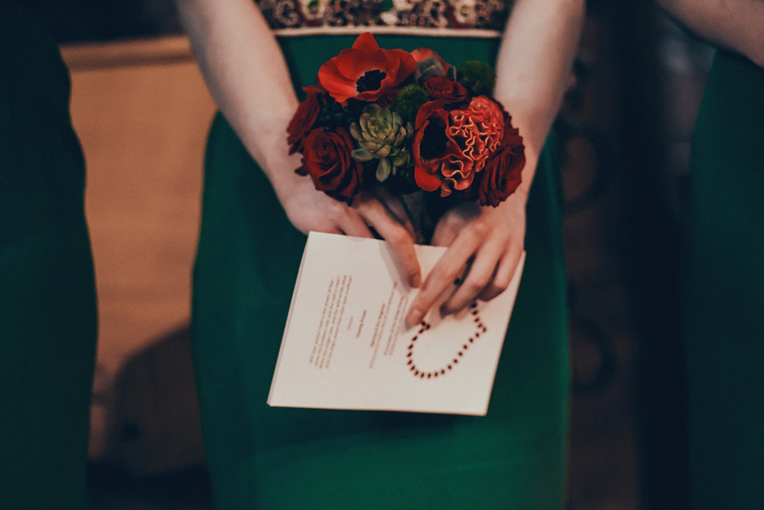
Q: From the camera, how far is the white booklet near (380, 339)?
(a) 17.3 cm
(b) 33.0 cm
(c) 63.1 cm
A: (c) 63.1 cm
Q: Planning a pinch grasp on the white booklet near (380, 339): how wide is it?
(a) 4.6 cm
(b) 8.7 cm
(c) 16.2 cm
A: (c) 16.2 cm
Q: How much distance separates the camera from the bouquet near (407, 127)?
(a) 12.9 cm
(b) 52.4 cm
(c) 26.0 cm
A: (b) 52.4 cm
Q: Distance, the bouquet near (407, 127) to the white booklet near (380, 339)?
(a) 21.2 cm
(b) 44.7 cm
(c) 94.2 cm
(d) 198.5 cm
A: (a) 21.2 cm
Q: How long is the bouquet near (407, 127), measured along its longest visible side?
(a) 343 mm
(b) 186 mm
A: (b) 186 mm
